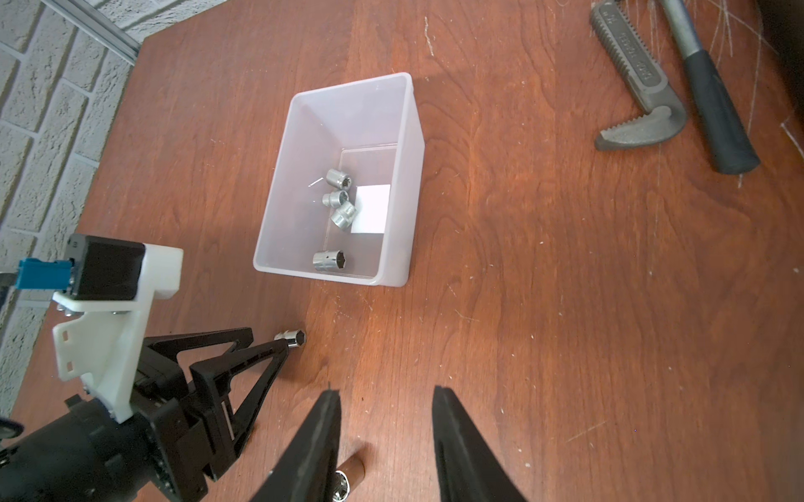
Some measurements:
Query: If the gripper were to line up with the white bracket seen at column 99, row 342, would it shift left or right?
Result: That's left.
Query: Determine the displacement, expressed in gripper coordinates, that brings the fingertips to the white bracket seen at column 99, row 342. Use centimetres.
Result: Move the gripper 15.9 centimetres left, 2.4 centimetres down and 5.1 centimetres forward.
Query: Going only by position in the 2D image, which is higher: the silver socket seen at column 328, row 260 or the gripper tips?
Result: The silver socket seen at column 328, row 260 is higher in the 2D image.
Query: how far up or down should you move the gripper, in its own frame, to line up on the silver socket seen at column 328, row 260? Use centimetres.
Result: The gripper's vertical error to the silver socket seen at column 328, row 260, expressed in its own frame, is 3.5 centimetres down.
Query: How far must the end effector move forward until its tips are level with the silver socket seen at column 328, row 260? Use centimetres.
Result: 15.8 centimetres in the pointing direction.
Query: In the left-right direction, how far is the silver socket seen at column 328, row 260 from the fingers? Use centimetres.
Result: About 5.6 centimetres left, I think.
